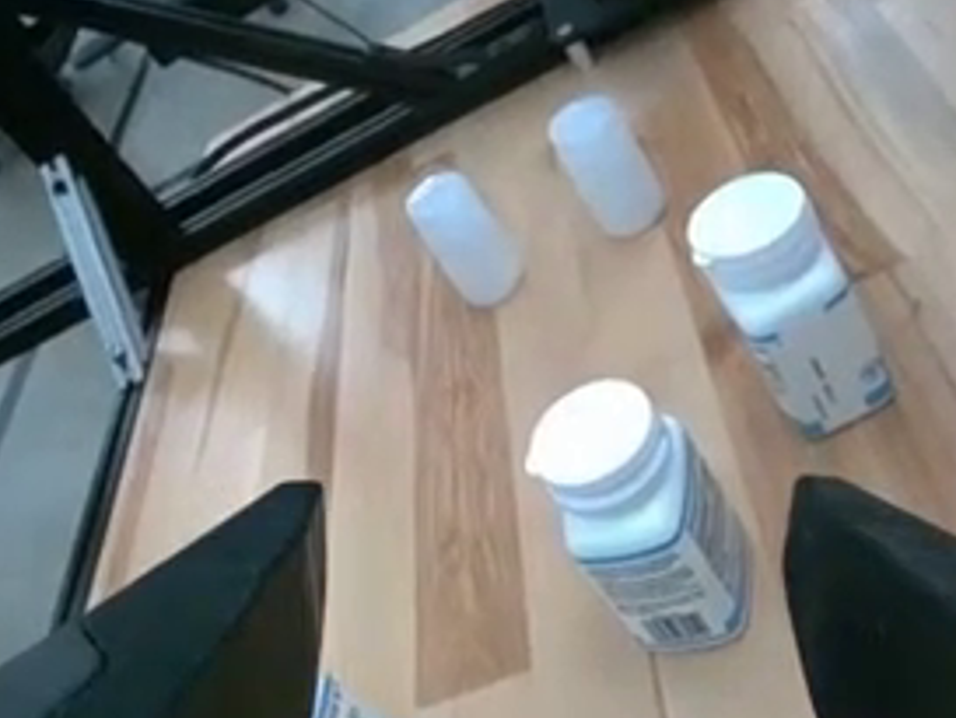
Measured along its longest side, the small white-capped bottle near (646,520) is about 9.3 cm.
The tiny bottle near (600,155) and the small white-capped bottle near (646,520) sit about 22.3 cm from each other.
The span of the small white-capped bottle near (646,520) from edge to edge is 5.0 cm.
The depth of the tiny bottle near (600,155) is 50.7 cm.
